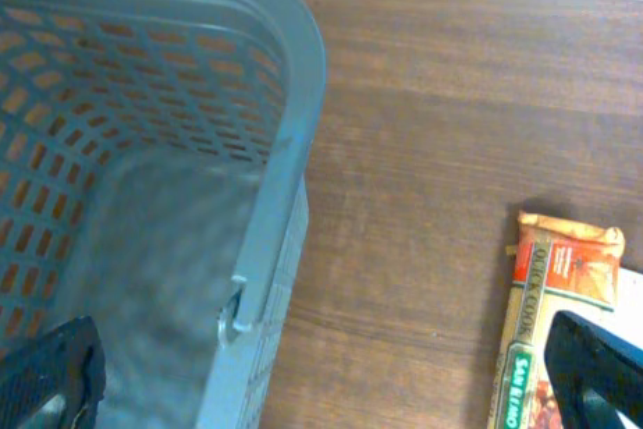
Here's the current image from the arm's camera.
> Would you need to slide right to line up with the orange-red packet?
yes
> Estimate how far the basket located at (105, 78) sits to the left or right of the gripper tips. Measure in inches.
7.0 inches to the left
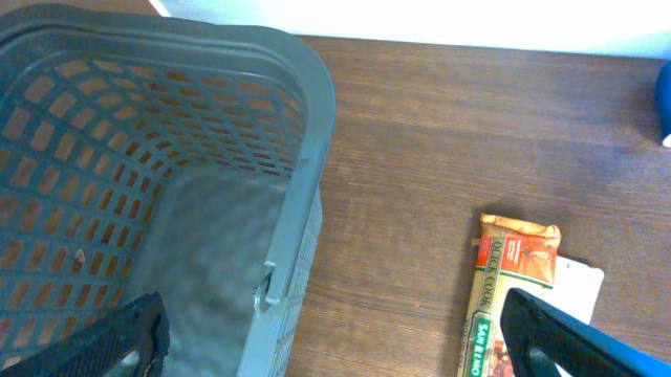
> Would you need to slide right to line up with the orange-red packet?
yes
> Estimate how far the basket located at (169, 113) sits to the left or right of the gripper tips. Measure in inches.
7.1 inches to the left
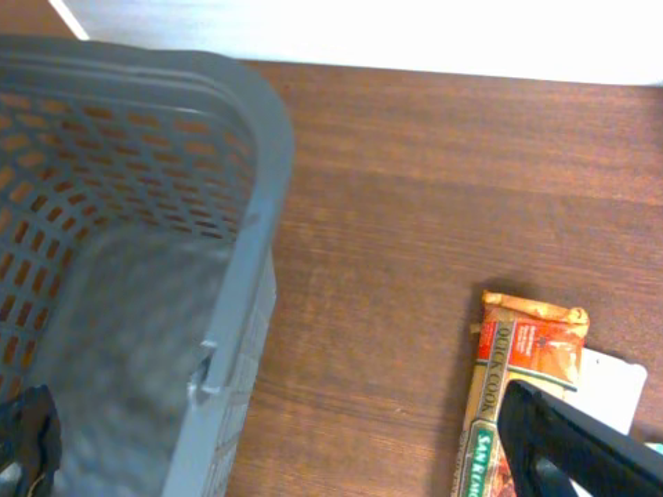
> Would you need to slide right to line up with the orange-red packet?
yes
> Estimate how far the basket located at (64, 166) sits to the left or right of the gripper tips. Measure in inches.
7.8 inches to the left
